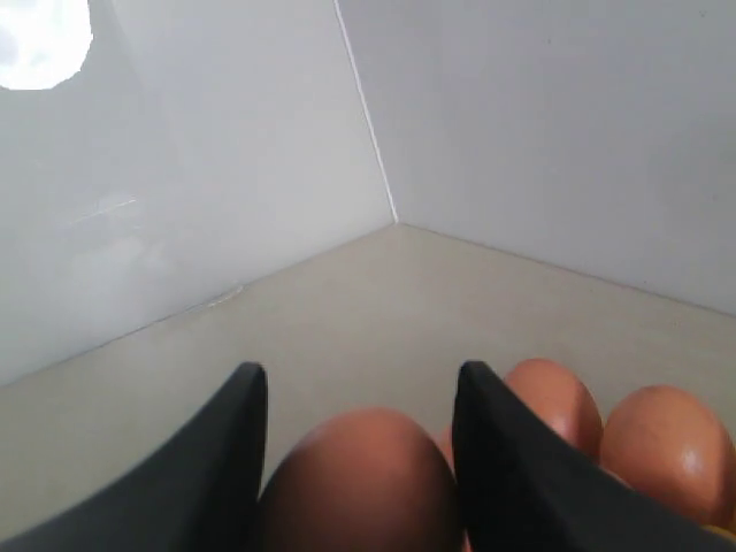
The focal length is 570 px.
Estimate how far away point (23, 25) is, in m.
0.56
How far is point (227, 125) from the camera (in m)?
0.66
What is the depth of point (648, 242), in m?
0.39
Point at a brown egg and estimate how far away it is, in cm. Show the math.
Position in the image: (366, 483)
Edges: (270, 480), (453, 480)
Size in the image = 453 - 270 = 183 px
True size ~ 2.4 cm
Depth = focal length * true size / size in the image = 570 * 2.4 / 183 = 7.5 cm
